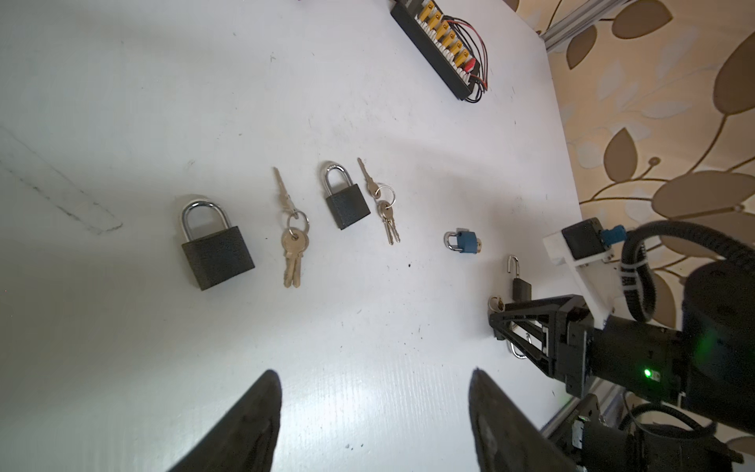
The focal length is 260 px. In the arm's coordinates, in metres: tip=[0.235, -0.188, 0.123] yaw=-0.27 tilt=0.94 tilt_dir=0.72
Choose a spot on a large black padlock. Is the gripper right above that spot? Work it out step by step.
Large black padlock: pixel (216, 249)
Going straight down, the gripper lands at: (276, 354)
Gap right in the picture ~ -0.045 m
Gap up in the picture ~ 0.060 m
Picture right, in the arm's axes = (cos(yaw), sin(yaw)) = (cos(-0.27), sin(-0.27)) = (0.964, -0.267)
Picture up, in the arm's axes = (-sin(yaw), cos(yaw)) = (0.267, 0.964)
Move = gap right * picture right + gap up * picture up = -0.045 * (0.964, -0.267) + 0.060 * (0.267, 0.964) = (-0.027, 0.070) m
New position = tip + move = (0.235, -0.188) + (-0.027, 0.070) = (0.208, -0.118) m
Distance to move = sqrt((-0.027)**2 + 0.070**2) = 0.075 m
Lined up (within 0.02 m)? 0.075 >= 0.02, so no
